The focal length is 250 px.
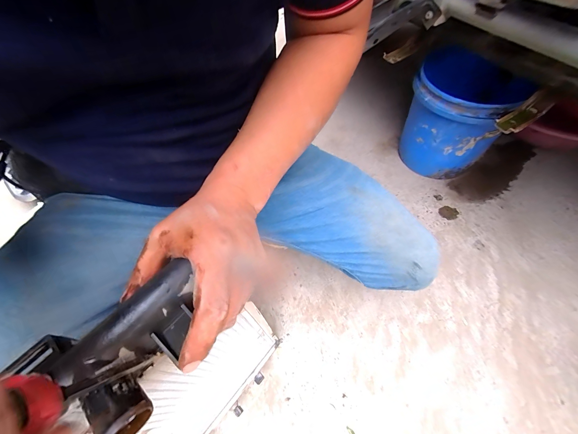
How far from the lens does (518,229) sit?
674 millimetres

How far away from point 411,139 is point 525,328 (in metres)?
0.541

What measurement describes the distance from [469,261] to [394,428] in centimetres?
41.7

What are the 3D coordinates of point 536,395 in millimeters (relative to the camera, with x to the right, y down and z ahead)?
(482, 347, 490)

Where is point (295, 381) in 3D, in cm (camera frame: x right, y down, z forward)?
(1.4, 35.1, 53.7)

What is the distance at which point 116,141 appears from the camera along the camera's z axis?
0.744 ft

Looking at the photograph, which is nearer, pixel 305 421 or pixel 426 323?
pixel 305 421

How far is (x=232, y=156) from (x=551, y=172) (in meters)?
0.936

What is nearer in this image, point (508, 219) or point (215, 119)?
point (215, 119)

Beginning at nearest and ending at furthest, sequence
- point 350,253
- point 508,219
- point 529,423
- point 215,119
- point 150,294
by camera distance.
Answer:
point 150,294, point 215,119, point 350,253, point 529,423, point 508,219

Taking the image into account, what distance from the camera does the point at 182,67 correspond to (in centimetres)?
19.4

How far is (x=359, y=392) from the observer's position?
0.518 metres

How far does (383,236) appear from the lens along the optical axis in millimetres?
405

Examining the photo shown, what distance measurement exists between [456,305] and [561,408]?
0.229 meters

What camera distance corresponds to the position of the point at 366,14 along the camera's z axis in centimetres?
25.7

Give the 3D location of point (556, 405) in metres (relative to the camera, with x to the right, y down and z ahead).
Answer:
(0.509, 0.360, 0.479)

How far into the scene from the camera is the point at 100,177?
0.846 feet

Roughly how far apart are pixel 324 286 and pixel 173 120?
1.713 feet

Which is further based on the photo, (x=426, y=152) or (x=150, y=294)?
(x=426, y=152)

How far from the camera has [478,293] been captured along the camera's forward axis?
59.5 centimetres

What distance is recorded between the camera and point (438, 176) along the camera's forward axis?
0.763 meters

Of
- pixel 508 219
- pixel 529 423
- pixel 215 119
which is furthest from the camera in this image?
pixel 508 219

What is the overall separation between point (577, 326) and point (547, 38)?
59.4 centimetres
